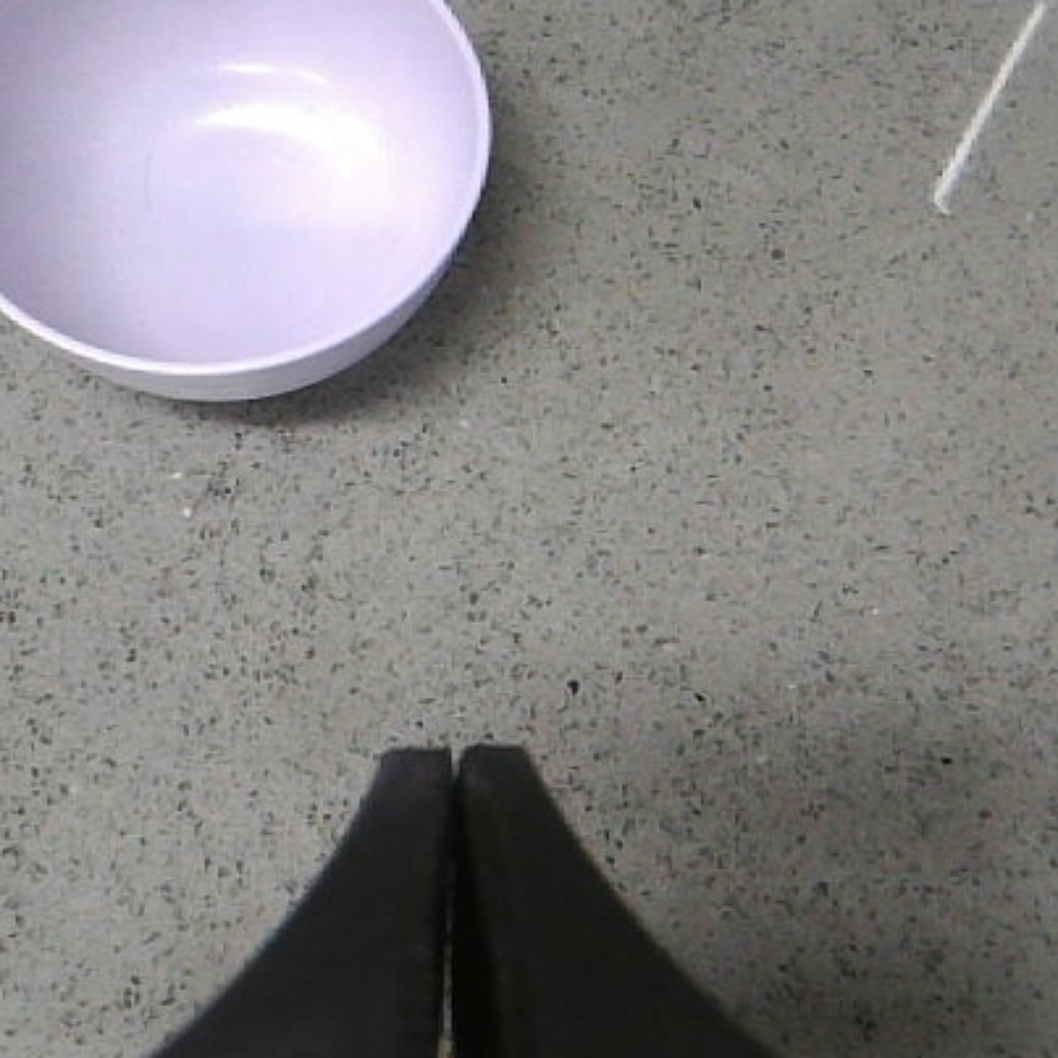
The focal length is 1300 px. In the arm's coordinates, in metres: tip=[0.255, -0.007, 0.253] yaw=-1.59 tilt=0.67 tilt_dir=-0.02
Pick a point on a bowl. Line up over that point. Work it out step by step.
Bowl: pixel (206, 140)
Going straight down, the gripper lands at: (439, 895)
Error right in the image ≈ -0.067 m
Error up in the image ≈ 0.198 m
Image right, in the arm's axes = (cos(yaw), sin(yaw)) = (cos(-1.59), sin(-1.59)) = (-0.019, -1.000)
Image up, in the arm's axes = (-sin(yaw), cos(yaw)) = (1.000, -0.019)
Move = error right × image right + error up × image up = -0.067 × (-0.019, -1.000) + 0.198 × (1.000, -0.019) = (0.199, 0.063) m
Target = tip + move = (0.255, -0.007) + (0.199, 0.063) = (0.454, 0.056) m
Distance to move = √(0.199² + 0.063²) = 0.209 m
Already lined up (within 0.02 m)? 0.209 ≥ 0.02, so no
